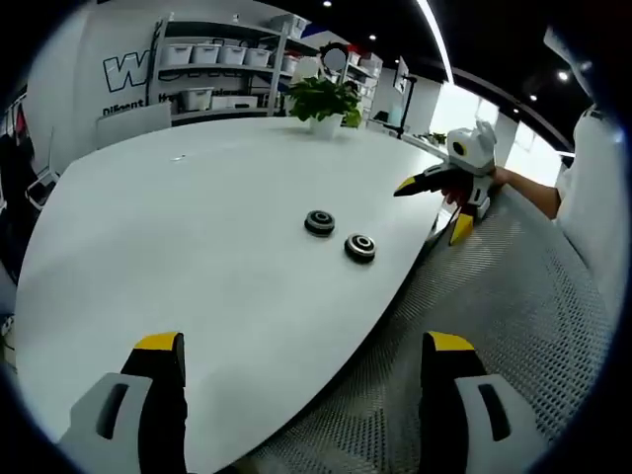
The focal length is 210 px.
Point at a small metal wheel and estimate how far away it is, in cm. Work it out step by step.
Location: (358, 246)
Opposite edges: (359, 234), (359, 262)
Size in the image = 262 - 234 = 28 px
Actual size ~ 3.9 cm
Depth = focal length * actual size / size in the image = 210 * 3.9 / 28 = 29.2 cm
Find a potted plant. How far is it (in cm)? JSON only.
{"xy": [326, 103], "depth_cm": 75.7}
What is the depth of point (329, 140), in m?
0.850
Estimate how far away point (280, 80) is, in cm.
237.5
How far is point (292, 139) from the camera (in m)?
0.740
